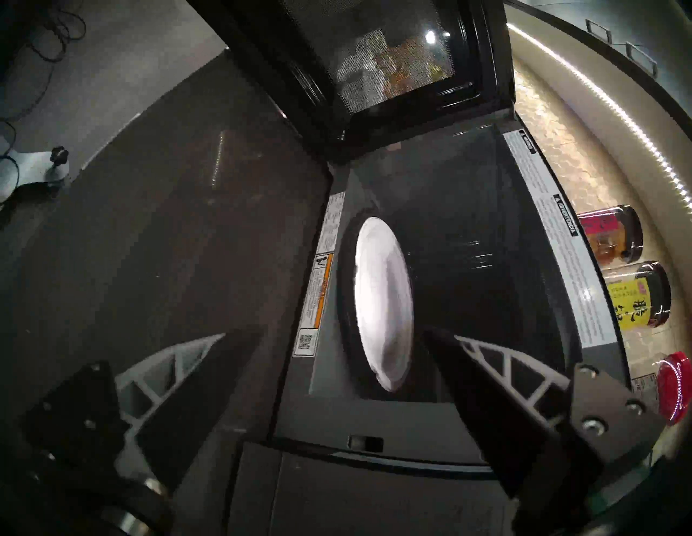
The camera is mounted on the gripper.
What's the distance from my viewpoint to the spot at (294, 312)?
About 315 mm.
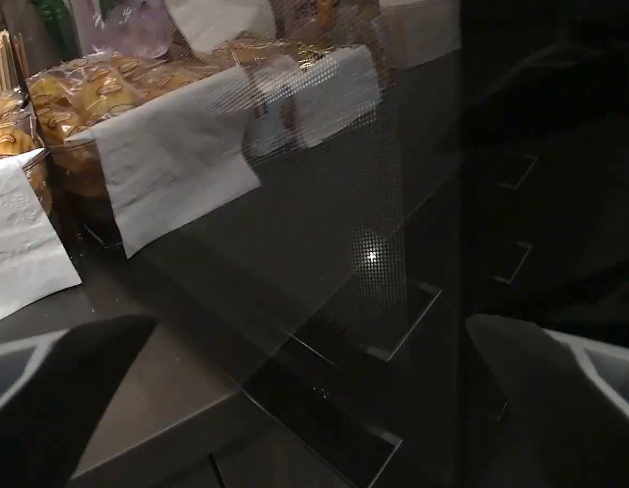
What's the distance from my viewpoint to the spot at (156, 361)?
About 337 mm.
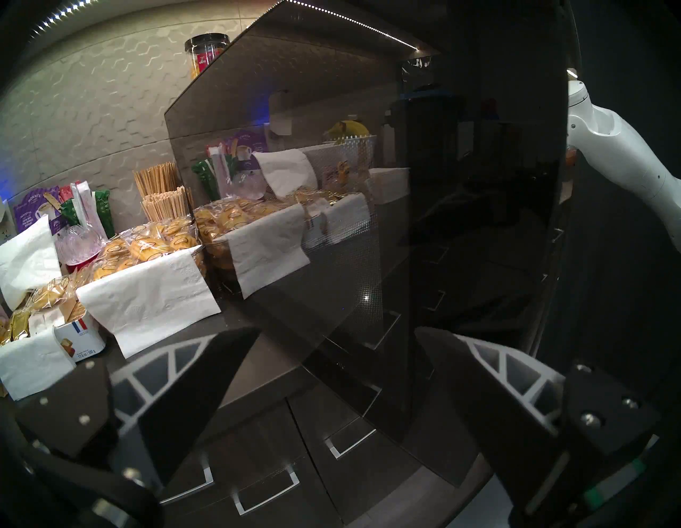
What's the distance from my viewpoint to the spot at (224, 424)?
About 269 mm.
